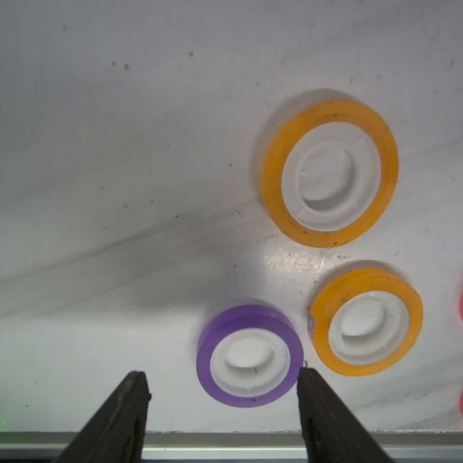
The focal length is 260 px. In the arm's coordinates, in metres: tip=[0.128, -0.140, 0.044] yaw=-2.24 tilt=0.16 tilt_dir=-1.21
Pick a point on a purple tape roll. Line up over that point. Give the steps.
Purple tape roll: at (252, 319)
Spot straight below the gripper: (206, 320)
Error right in the image ≈ 0.021 m
Error up in the image ≈ 0.003 m
Image right, in the arm's axes = (cos(yaw), sin(yaw)) = (cos(-2.24), sin(-2.24)) = (-0.620, -0.784)
Image up, in the arm's axes = (-sin(yaw), cos(yaw)) = (0.784, -0.620)
Move = error right × image right + error up × image up = 0.021 × (-0.620, -0.784) + 0.003 × (0.784, -0.620) = (-0.011, -0.018) m
Goal = tip + move = (0.128, -0.140) + (-0.011, -0.018) = (0.117, -0.158) m
Distance to move = √((-0.011)² + (-0.018)²) = 0.021 m
Already lined up (within 0.02 m)? 0.021 ≥ 0.02, so no
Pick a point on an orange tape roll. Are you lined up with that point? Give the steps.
Orange tape roll: at (355, 349)
Spot straight below the gripper: (206, 320)
Error right in the image ≈ 0.079 m
Error up in the image ≈ -0.022 m
Image right, in the arm's axes = (cos(yaw), sin(yaw)) = (cos(-2.24), sin(-2.24)) = (-0.620, -0.784)
Image up, in the arm's axes = (-sin(yaw), cos(yaw)) = (0.784, -0.620)
Move = error right × image right + error up × image up = 0.079 × (-0.620, -0.784) + (-0.022) × (0.784, -0.620) = (-0.066, -0.048) m
Goal = tip + move = (0.128, -0.140) + (-0.066, -0.048) = (0.062, -0.188) m
Distance to move = √((-0.066)² + (-0.048)²) = 0.082 m
Lined up (within 0.02 m)? 0.082 ≥ 0.02, so no
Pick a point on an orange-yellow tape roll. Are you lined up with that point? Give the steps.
Orange-yellow tape roll: at (365, 280)
Spot straight below the gripper: (206, 320)
Error right in the image ≈ 0.074 m
Error up in the image ≈ 0.020 m
Image right, in the arm's axes = (cos(yaw), sin(yaw)) = (cos(-2.24), sin(-2.24)) = (-0.620, -0.784)
Image up, in the arm's axes = (-sin(yaw), cos(yaw)) = (0.784, -0.620)
Move = error right × image right + error up × image up = 0.074 × (-0.620, -0.784) + 0.020 × (0.784, -0.620) = (-0.030, -0.070) m
Goal = tip + move = (0.128, -0.140) + (-0.030, -0.070) = (0.098, -0.210) m
Distance to move = √((-0.030)² + (-0.070)²) = 0.076 m
Lined up (within 0.02 m)? 0.076 ≥ 0.02, so no
